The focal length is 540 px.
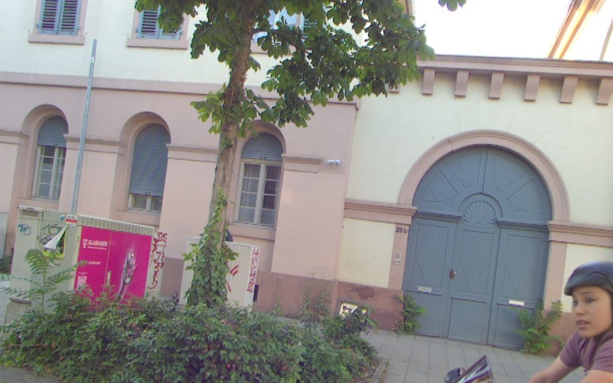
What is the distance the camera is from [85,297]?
558 cm

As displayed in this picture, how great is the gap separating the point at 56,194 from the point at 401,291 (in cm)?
868

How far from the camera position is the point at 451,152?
1121 cm

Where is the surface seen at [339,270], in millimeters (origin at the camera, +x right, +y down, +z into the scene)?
(704, 1621, 11311)

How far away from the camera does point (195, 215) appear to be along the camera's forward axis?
11.8 m

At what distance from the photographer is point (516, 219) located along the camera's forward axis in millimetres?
10866

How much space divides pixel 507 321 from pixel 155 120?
28.8 ft

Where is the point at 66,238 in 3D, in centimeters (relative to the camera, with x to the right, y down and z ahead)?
(-279, 53, 627)

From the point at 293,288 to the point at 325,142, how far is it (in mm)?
2969

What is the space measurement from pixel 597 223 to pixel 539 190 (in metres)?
1.21

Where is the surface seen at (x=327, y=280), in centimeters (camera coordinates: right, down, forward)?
(43, 175, 1085)

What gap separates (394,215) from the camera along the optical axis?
442 inches

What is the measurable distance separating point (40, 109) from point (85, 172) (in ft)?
6.74

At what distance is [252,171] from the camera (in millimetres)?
12452

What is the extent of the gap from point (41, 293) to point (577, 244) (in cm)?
936

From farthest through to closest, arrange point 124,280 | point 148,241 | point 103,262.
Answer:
point 148,241, point 124,280, point 103,262

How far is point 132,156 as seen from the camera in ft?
42.0

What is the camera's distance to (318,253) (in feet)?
36.3

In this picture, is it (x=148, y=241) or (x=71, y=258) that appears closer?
(x=71, y=258)

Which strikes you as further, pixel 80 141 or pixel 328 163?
pixel 80 141

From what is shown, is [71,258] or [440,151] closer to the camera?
[71,258]

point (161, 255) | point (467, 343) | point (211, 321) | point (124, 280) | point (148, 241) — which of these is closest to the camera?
point (211, 321)

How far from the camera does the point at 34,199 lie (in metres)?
13.3
